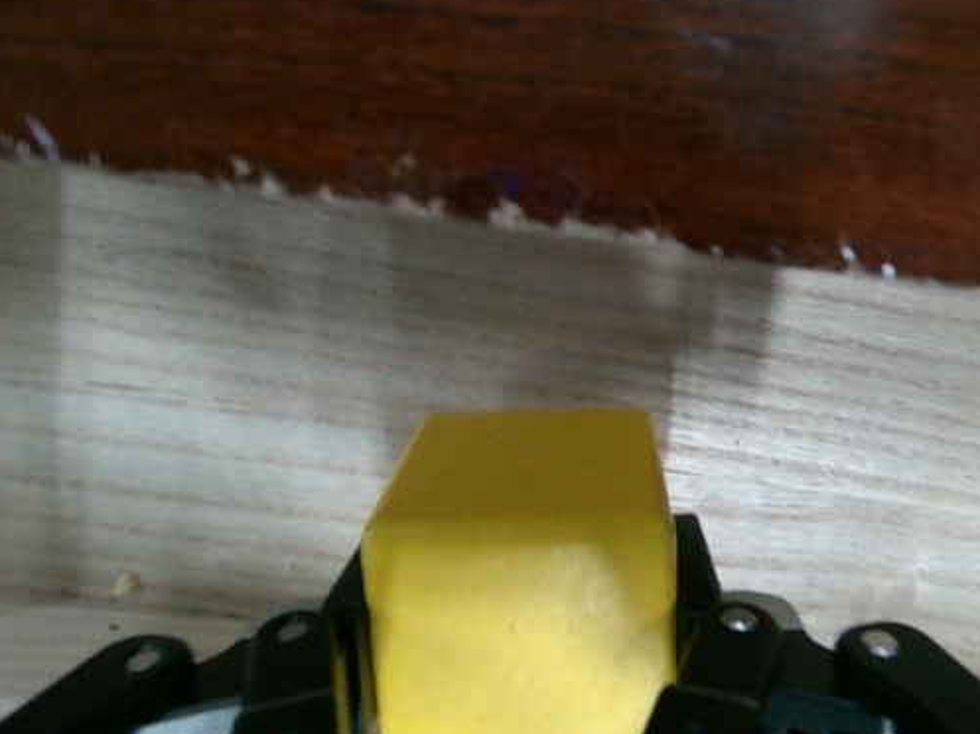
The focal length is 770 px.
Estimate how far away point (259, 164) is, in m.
0.081
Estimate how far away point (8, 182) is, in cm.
16.7
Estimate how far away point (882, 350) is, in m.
0.179
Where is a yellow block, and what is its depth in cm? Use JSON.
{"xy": [517, 577], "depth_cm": 11.9}
